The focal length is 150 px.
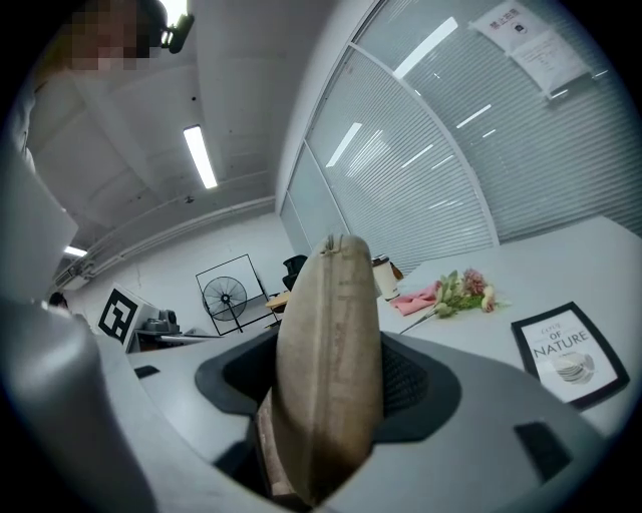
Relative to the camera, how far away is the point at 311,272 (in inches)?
3.68

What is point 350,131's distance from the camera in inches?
38.70

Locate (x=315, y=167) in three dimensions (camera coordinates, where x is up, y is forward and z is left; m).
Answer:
(1.012, 1.572, 0.102)

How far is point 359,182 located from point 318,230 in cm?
102.6

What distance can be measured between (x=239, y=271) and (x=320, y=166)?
248.0cm

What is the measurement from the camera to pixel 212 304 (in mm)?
2341

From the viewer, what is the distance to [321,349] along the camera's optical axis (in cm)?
6.7

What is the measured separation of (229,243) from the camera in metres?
3.049

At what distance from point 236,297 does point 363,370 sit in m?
3.062

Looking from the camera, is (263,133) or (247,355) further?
(263,133)

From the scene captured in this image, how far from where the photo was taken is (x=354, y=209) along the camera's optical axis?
51.58 inches

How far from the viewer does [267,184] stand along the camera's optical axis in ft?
10.845

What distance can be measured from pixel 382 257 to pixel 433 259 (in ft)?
1.714

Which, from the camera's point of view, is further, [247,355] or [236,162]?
[236,162]

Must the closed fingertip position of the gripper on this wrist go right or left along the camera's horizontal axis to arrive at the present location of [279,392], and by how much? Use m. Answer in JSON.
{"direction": "left", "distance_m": 0.018}

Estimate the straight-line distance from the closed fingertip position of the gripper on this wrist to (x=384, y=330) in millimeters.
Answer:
401

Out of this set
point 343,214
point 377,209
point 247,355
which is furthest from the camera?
point 343,214

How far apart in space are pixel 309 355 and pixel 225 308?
10.166 feet

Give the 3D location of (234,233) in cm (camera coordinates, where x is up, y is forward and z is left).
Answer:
(51.3, 312.9, 206.2)

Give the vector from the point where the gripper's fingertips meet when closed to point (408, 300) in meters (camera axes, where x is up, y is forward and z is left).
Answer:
(-0.104, 0.381, -0.309)

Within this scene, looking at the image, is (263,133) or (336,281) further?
(263,133)

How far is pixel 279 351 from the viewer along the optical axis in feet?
0.253

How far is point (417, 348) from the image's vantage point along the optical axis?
0.061 meters

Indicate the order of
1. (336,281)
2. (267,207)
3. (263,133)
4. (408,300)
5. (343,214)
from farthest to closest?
(267,207) → (263,133) → (343,214) → (408,300) → (336,281)

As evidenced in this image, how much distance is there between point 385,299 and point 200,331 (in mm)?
3663

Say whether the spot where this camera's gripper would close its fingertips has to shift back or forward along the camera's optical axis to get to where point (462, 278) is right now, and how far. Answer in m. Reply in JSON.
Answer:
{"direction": "forward", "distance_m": 0.222}

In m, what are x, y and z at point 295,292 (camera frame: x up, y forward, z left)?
(-0.023, 0.092, 0.018)
